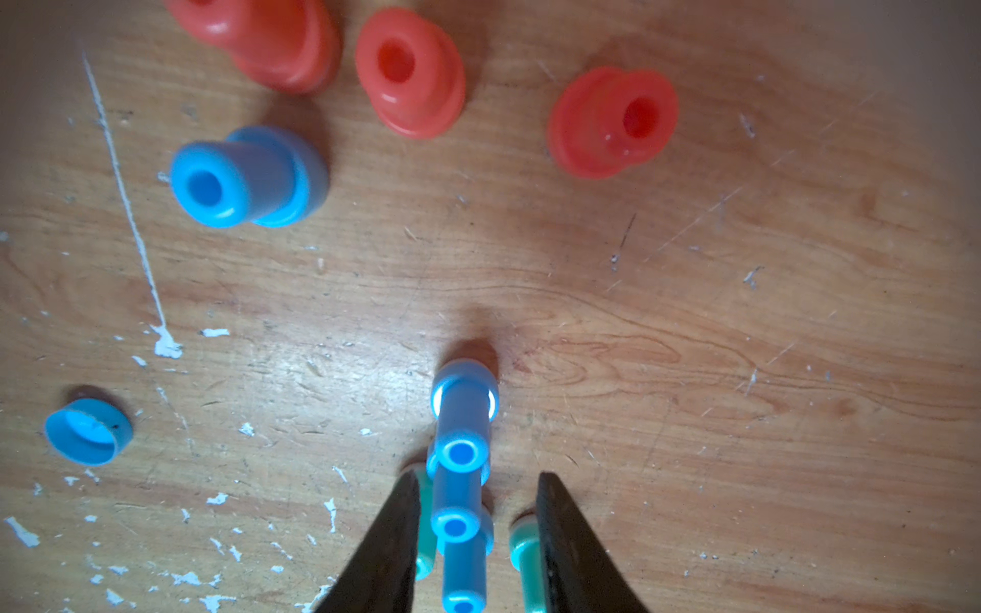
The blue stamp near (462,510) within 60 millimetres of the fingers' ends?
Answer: yes
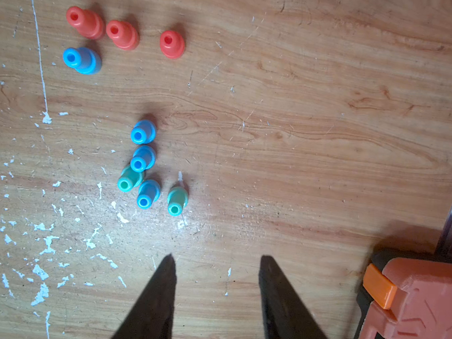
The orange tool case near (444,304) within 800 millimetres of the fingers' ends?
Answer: yes
